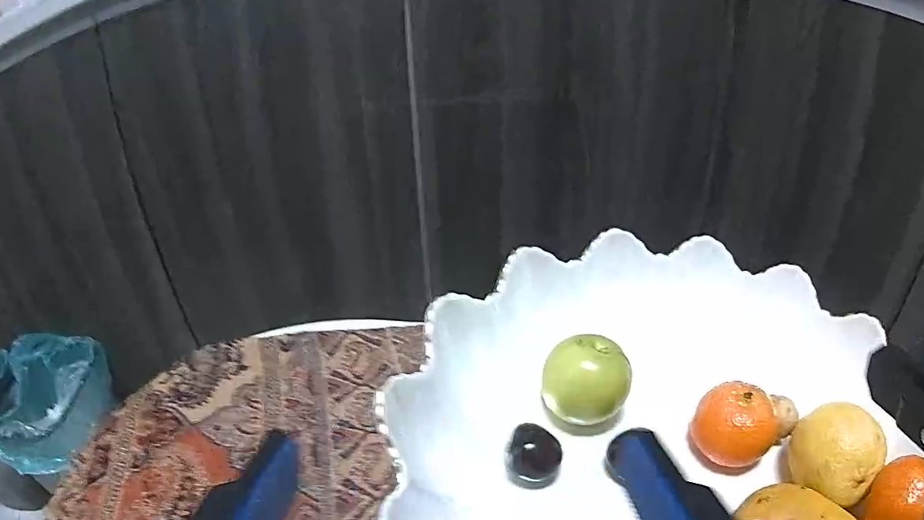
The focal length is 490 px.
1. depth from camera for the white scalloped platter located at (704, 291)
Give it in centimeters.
Approximately 27.9 cm.
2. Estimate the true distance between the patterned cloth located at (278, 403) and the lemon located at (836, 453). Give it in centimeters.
Roughly 30.5 cm in a straight line.
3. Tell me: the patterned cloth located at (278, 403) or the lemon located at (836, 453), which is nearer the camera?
The lemon, by the look of it.
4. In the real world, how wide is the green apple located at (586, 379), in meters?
I'd say 0.046 m.
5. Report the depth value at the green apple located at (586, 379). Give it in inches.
Approximately 9.0 in.
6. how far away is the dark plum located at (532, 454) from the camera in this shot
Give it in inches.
8.5 in.
